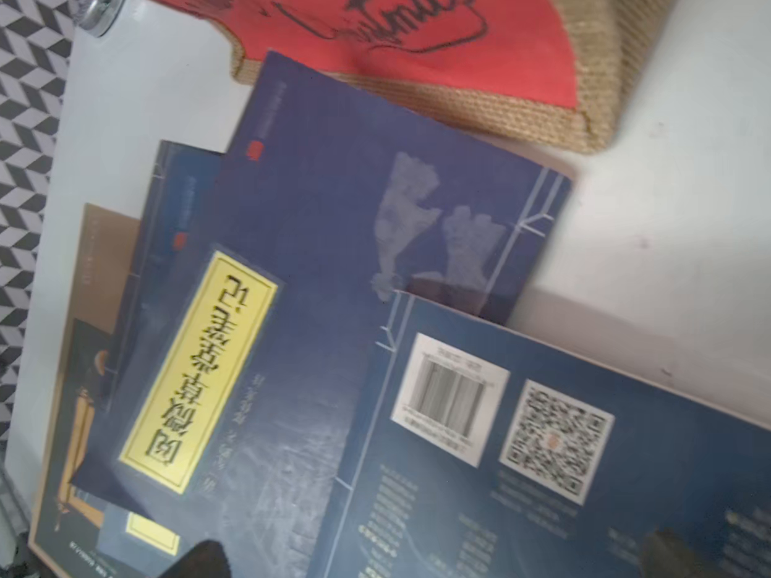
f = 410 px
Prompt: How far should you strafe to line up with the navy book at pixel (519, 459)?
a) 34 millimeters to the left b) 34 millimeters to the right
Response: b

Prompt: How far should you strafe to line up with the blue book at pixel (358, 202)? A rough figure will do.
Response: 15 millimeters to the left

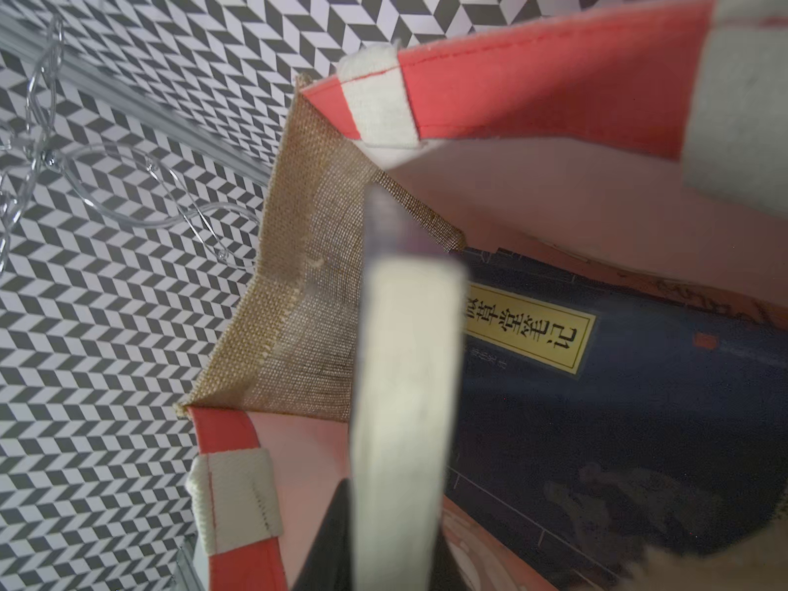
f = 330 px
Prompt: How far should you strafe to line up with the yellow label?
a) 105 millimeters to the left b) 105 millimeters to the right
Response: b

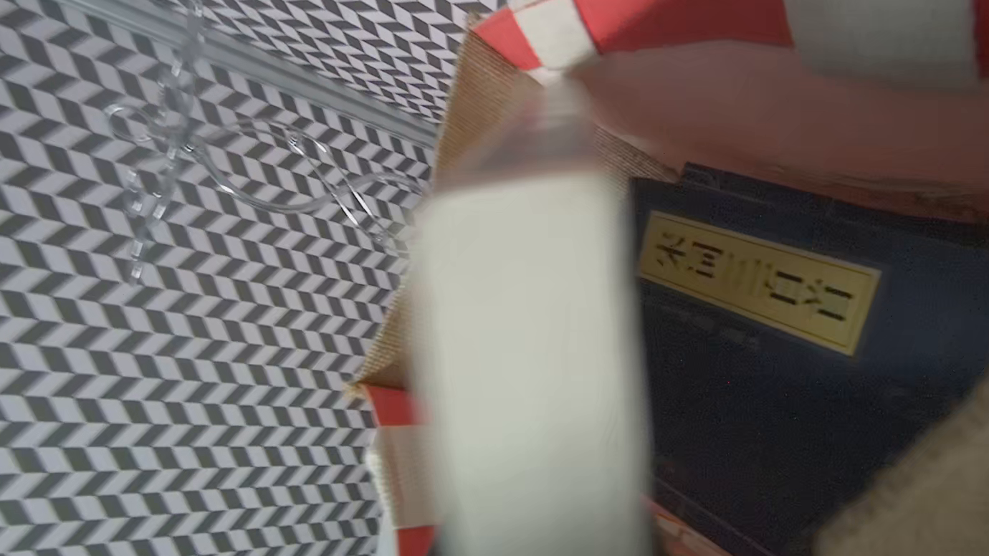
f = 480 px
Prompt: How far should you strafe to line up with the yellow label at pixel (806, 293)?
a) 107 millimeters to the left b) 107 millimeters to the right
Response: b

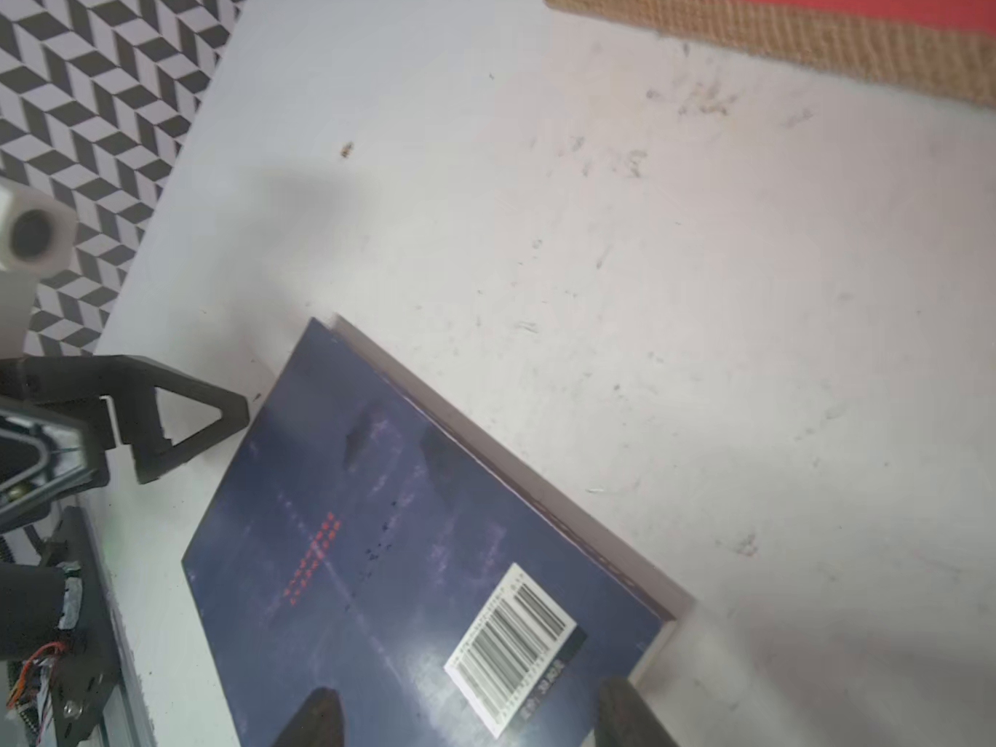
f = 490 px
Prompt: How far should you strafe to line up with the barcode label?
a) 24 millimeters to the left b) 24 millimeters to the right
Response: b

